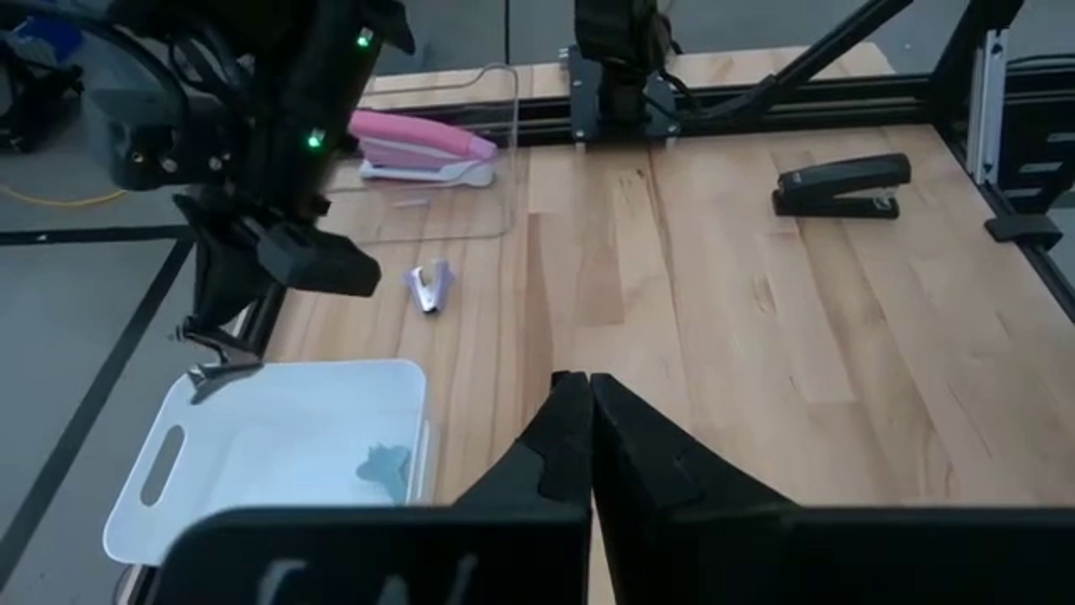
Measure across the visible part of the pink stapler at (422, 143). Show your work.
Actual size ≈ 6.7 cm
Edge pixels: (419, 180), (424, 119)
Size in the image = √((424 - 419)² + (180 - 119)²) = 61 px
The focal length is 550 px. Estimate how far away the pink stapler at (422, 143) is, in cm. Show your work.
Depth = focal length · actual size / size in the image = 550 · 6.7 / 61 = 60.4 cm
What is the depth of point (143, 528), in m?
0.359
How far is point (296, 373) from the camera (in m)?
0.412
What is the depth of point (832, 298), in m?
0.498
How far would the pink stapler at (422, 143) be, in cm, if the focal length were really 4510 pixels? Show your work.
Depth = focal length · actual size / size in the image = 4510 · 6.7 / 61 = 495.4 cm
